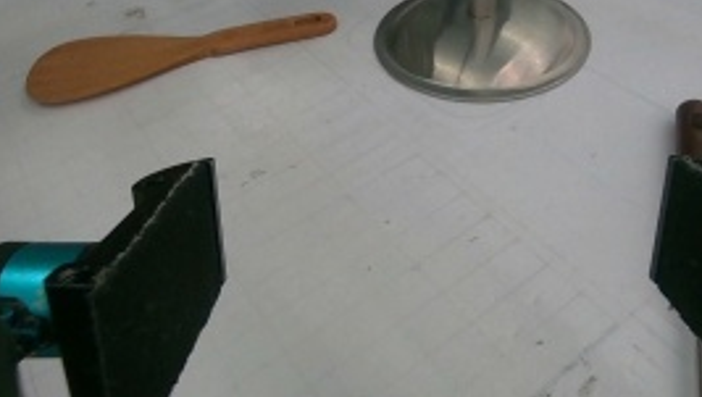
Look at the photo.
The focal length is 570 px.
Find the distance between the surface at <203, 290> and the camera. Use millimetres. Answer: 93
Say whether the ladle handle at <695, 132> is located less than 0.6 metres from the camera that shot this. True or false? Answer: True
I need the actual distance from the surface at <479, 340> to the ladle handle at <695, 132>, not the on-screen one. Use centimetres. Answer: 16.0
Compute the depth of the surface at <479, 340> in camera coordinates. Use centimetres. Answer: 24.3
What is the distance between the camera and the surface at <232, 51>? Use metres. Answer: 0.410
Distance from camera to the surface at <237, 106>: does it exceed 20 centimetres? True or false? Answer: True
